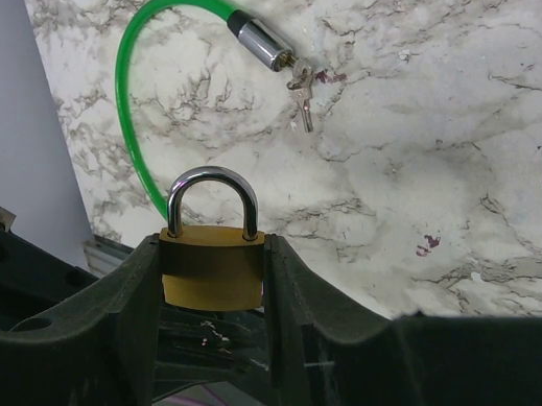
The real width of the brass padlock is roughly four centimetres.
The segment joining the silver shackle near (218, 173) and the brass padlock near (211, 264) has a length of three centimetres.
